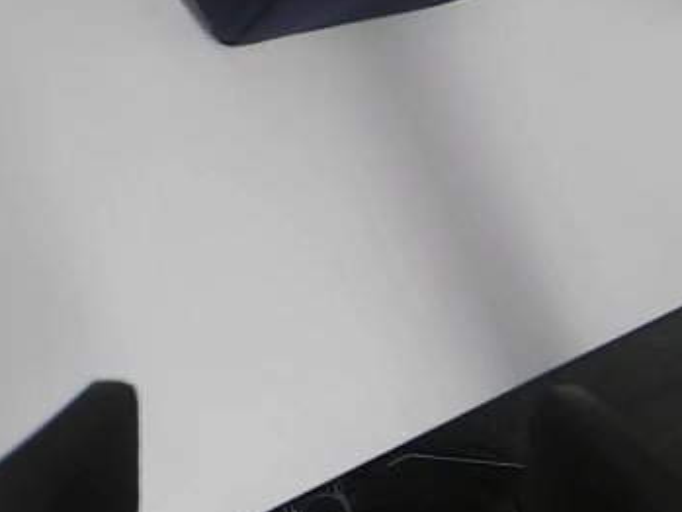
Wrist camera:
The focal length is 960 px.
Input: Estimate the camera's range to the surface at (423, 157).
Output: 437 mm.
Input: Compared with the surface at (215, 325), is the surface at (20, 458) farther from the camera? Reply YES or NO.
Output: NO.
Input: What's the range from the camera to the surface at (65, 280)?
Output: 382 mm.
Input: what depth is the surface at (536, 264) at
Output: 442 mm.
Input: Give me the depth of the surface at (284, 286).
Output: 407 mm.
Input: distance camera the surface at (26, 182)
Output: 385 mm.
Input: If I drew a straight line from the surface at (26, 182) to the surface at (284, 286), how long would it be?
Output: 113 mm.
Input: In the actual world, the surface at (20, 458) is how far from the surface at (65, 280)?
Output: 296 mm.
